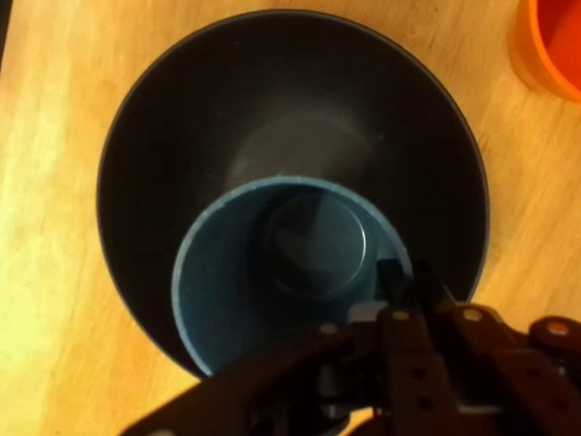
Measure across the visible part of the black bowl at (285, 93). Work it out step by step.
Real size ~ 16.5 cm
Opposite edges: (100, 229), (467, 124)
Apparent size = sqrt((467 - 100)**2 + (229 - 124)**2) = 382 px
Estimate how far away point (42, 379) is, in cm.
33.5
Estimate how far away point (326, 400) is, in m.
0.122
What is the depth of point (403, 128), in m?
0.239
